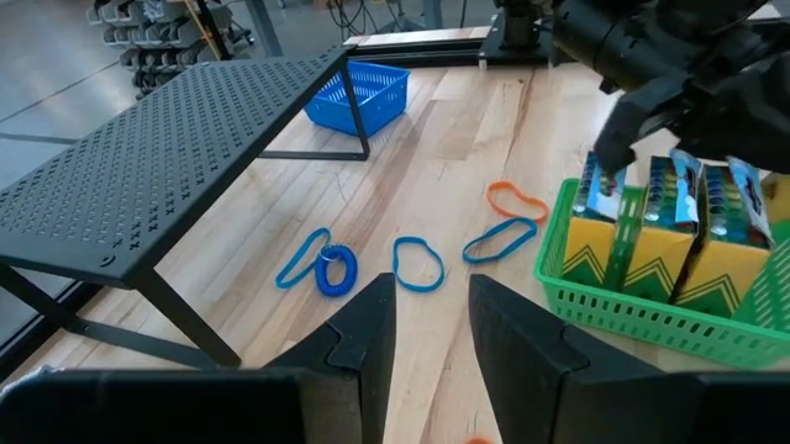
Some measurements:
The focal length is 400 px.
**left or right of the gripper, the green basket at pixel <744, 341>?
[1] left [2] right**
[2]

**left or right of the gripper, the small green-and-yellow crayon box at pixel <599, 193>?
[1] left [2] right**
[2]

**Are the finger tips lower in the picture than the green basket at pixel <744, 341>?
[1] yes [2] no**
[2]

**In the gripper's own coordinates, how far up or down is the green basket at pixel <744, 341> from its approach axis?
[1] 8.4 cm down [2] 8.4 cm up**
[1]

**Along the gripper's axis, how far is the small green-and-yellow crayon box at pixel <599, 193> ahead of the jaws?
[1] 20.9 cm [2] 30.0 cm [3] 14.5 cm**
[3]

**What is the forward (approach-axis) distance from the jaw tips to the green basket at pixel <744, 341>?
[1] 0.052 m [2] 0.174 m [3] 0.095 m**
[3]

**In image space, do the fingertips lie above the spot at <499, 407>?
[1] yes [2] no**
[1]

